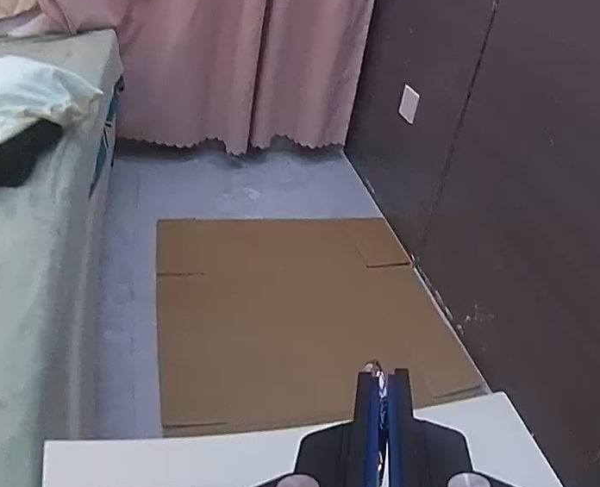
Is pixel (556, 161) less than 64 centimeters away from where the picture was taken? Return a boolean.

False

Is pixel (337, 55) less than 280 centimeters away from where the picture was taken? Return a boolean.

True

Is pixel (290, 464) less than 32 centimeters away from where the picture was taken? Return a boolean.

False

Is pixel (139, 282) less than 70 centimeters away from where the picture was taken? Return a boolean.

False

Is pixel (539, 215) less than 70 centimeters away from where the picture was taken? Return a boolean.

False

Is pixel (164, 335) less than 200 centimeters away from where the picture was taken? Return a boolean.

True

